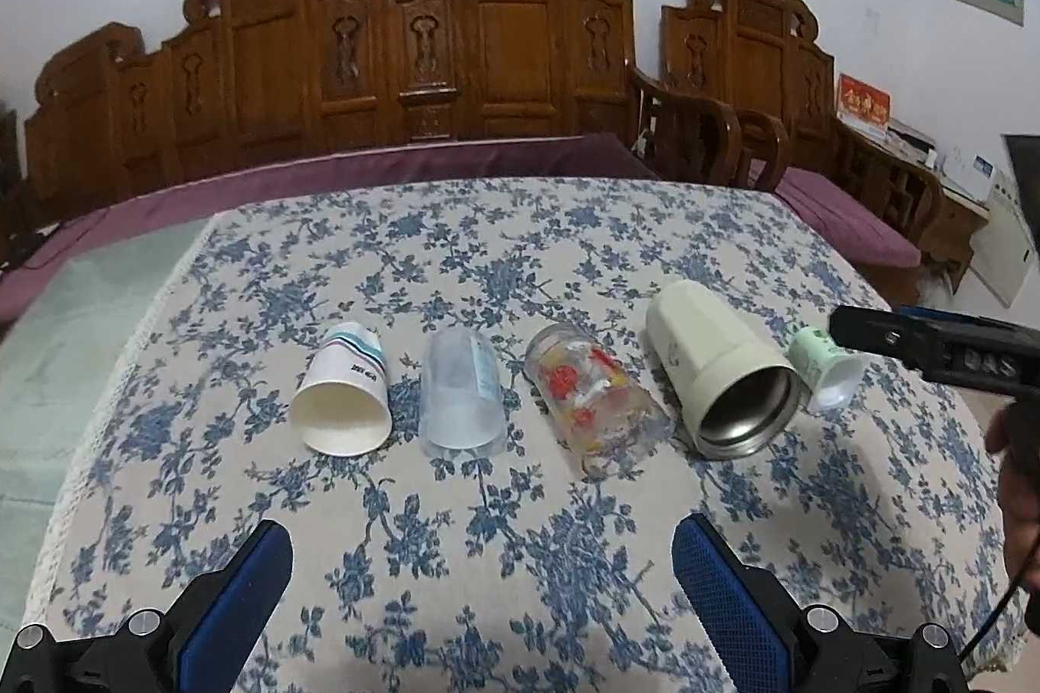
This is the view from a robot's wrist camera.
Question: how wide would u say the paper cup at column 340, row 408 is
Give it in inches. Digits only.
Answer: 2.4

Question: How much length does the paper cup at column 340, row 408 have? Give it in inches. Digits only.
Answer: 3.8

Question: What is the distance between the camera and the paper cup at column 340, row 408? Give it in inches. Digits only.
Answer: 12.0

